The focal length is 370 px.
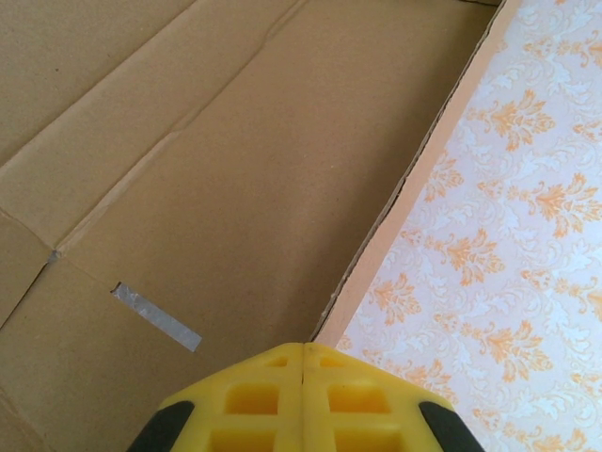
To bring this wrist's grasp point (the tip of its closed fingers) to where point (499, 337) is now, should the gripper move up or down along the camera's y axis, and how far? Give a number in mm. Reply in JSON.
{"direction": "down", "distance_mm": 76}

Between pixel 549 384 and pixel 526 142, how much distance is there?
226 mm

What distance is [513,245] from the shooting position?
35.4 cm

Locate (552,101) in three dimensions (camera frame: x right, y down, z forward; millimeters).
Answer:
(235, -115, 345)

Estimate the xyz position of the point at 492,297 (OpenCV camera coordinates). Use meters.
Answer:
(0.185, 0.073, 0.360)

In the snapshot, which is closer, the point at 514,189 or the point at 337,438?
the point at 337,438

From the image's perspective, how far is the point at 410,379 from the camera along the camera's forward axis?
39.6cm

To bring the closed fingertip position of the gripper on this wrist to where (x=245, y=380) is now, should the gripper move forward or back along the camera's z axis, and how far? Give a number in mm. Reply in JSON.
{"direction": "back", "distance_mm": 21}

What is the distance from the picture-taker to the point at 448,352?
377mm

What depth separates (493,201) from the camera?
0.37 m

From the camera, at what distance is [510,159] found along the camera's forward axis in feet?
1.18

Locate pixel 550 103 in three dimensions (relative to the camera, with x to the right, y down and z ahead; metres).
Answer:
(0.234, -0.114, 0.346)

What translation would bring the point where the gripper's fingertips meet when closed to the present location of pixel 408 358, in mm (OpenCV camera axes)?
(112, 112, 304)

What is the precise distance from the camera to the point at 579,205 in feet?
1.08

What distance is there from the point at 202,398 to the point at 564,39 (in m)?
0.43

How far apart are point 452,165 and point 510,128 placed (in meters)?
0.06

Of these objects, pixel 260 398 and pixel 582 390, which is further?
pixel 582 390

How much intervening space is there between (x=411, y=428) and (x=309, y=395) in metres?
0.02

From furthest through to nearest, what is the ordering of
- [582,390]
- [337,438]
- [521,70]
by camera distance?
[521,70], [582,390], [337,438]

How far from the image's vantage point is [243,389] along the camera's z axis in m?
0.07

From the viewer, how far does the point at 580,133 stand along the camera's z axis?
1.088 ft

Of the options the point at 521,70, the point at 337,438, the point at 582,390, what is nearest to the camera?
the point at 337,438

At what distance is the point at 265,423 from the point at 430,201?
373 millimetres

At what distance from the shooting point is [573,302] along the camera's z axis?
325mm

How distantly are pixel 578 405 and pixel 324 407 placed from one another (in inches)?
14.55

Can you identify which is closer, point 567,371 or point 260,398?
point 260,398

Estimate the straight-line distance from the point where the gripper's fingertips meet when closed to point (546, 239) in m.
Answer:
0.33
